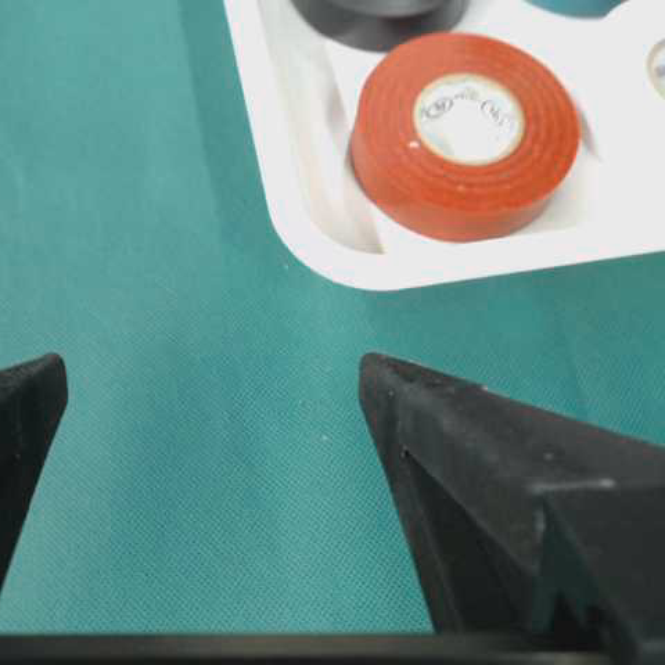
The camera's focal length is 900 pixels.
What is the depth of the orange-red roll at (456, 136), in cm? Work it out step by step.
Physical size ≈ 7.1 cm
Opposite edges: (360, 112), (571, 165)
Size in the image = √((571 - 360)² + (165 - 112)²) = 218 px
Depth = focal length × physical size / size in the image = 900 × 7.1 / 218 = 29.3 cm
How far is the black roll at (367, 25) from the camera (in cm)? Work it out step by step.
Physical size ≈ 5.2 cm
Opposite edges: (312, 25), (452, 25)
Size in the image = 452 - 312 = 140 px
Depth = focal length × physical size / size in the image = 900 × 5.2 / 140 = 33.4 cm
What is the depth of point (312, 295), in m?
0.299
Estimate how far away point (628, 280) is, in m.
0.301
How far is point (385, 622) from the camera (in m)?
0.256
